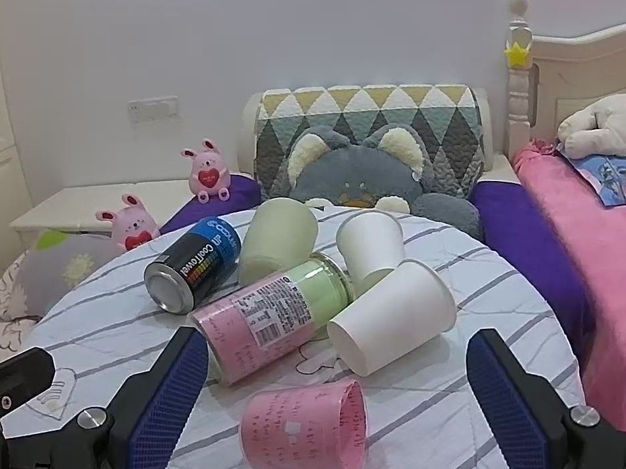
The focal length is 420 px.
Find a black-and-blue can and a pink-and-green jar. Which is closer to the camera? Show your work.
Black-and-blue can: at (195, 264), depth: about 39.7 cm
Pink-and-green jar: at (269, 321), depth: about 30.9 cm
Comparison: 30.9 < 39.7
Closer to the camera: pink-and-green jar
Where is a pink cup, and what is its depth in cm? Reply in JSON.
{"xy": [306, 433], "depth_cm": 20.8}
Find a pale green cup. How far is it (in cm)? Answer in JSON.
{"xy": [276, 244], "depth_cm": 40.9}
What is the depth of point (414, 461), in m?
0.23
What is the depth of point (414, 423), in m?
0.26
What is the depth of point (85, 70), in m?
1.36
